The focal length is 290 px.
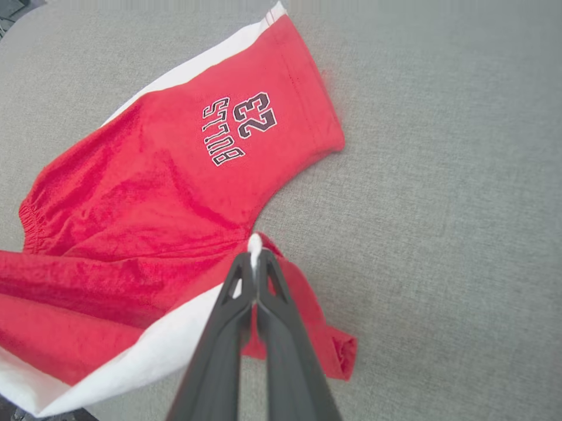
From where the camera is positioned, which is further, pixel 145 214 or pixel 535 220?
pixel 145 214

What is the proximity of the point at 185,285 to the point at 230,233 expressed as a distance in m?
0.050

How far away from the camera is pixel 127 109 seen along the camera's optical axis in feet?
0.846

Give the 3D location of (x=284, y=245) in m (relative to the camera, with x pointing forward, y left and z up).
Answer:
(0.198, -0.002, -0.025)

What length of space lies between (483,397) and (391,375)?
0.145 ft

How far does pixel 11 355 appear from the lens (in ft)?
0.490

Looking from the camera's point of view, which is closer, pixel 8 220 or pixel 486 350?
pixel 486 350

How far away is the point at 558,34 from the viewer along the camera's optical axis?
20.1 cm

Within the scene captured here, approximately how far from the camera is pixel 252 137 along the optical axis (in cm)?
22.7

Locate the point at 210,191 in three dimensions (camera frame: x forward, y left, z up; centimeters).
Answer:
(22.0, 5.4, 1.5)

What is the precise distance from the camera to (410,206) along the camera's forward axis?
0.608 ft

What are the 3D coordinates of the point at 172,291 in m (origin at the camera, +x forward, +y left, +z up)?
(0.198, 0.078, -0.059)

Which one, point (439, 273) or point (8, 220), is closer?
point (439, 273)

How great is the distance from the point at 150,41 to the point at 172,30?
0.095 ft

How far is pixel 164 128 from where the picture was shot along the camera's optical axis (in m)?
0.246

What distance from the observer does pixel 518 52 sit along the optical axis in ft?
0.665

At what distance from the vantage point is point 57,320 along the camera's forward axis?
6.35 inches

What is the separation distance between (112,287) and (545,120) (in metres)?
0.298

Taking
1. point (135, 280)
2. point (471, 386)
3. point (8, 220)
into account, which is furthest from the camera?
point (8, 220)

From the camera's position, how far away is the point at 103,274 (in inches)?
7.70

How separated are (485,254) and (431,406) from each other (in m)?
0.087

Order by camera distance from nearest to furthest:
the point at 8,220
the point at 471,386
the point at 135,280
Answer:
the point at 471,386 < the point at 135,280 < the point at 8,220

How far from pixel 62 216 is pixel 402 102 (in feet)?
0.959
